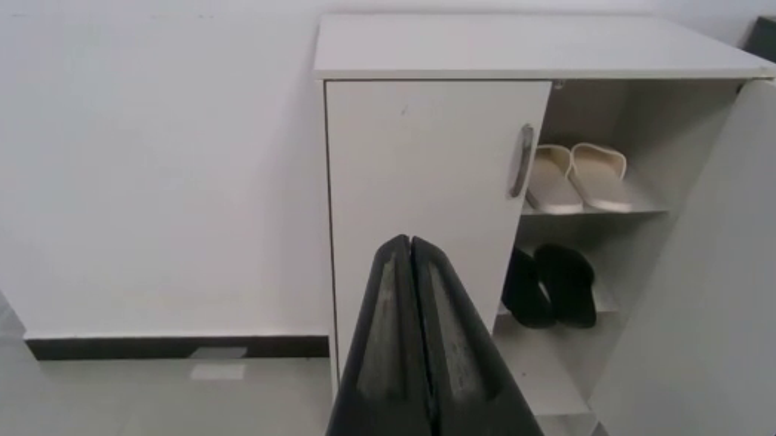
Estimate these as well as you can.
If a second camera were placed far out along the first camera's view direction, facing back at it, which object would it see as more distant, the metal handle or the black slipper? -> The metal handle.
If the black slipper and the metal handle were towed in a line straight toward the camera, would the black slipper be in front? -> No.
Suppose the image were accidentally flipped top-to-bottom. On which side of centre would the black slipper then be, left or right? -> Right.
